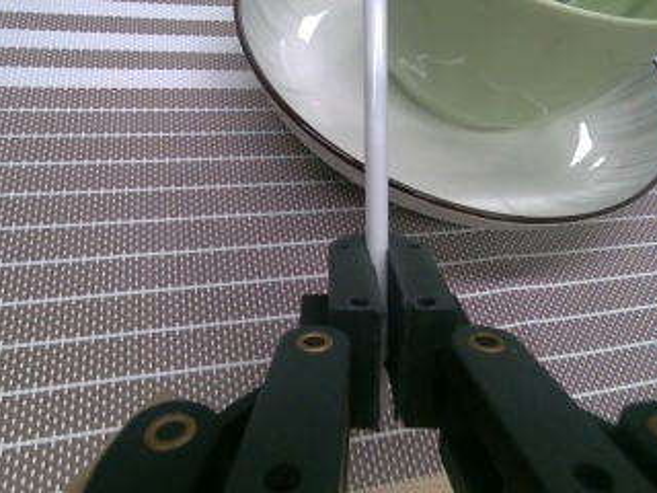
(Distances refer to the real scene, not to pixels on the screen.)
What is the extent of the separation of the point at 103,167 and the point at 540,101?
5.96 inches

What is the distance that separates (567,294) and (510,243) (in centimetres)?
2.7

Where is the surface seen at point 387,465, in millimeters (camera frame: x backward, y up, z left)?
(-121, -60, -16)

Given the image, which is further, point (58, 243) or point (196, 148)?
point (196, 148)

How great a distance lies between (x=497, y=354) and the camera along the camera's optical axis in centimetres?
6.9

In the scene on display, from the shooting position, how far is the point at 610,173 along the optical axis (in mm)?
171

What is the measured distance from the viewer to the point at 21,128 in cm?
15.4

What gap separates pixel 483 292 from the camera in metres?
0.154

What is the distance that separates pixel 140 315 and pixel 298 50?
0.125 m

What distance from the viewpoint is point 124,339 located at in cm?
12.5

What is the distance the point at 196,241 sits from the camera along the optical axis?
144mm

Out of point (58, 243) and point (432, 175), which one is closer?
point (58, 243)

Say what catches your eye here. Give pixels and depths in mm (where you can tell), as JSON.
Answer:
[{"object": "stick", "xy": [376, 124]}, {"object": "green bowl", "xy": [520, 52], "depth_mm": 130}, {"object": "plate", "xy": [467, 175], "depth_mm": 170}]

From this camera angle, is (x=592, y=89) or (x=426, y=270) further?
(x=592, y=89)

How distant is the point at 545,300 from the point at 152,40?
0.189 metres

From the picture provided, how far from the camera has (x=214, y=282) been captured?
5.46 inches

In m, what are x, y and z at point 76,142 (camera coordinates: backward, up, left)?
(-0.155, 0.037, 0.089)

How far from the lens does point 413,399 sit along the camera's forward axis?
0.080 meters
